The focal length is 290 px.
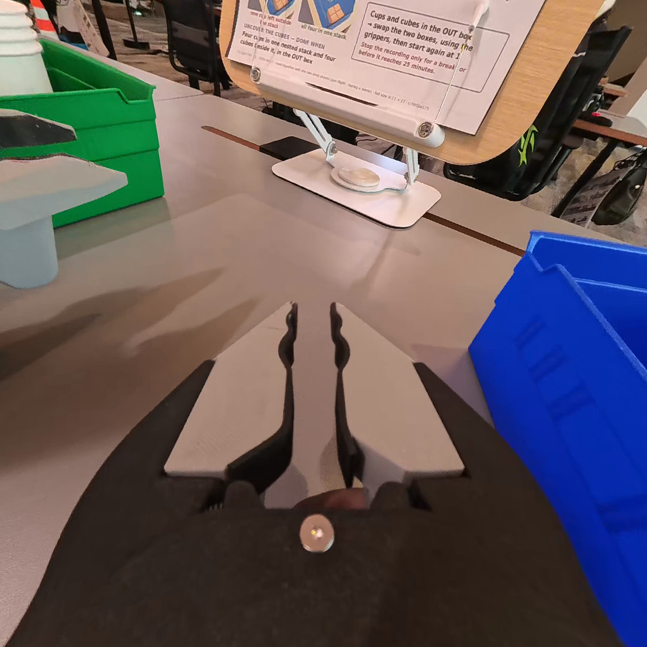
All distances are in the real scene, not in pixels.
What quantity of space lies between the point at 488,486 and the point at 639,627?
0.118 m

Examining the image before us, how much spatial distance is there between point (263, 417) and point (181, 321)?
17.8cm

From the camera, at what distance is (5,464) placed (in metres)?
0.142

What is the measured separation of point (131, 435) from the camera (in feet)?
0.224

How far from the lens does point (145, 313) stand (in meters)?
0.221

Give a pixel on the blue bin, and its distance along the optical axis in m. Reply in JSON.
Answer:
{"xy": [569, 399], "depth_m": 0.143}

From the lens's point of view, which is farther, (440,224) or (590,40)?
(590,40)

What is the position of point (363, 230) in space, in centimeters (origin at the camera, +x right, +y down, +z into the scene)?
(4.7, -11.1, 36.0)

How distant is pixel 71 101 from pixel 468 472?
1.152 ft

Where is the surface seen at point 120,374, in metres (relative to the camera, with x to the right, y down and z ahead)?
(-0.133, 0.034, 0.185)

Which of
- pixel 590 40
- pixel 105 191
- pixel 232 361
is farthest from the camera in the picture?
pixel 590 40

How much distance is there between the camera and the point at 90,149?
0.845ft

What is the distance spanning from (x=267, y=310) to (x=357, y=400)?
0.578ft

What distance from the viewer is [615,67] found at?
4.655m

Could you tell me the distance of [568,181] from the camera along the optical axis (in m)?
3.227

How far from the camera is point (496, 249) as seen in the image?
0.376 m

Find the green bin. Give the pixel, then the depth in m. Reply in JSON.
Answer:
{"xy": [118, 135], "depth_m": 0.269}

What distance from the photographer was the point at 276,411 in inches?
2.99

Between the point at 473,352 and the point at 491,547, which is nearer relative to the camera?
the point at 491,547
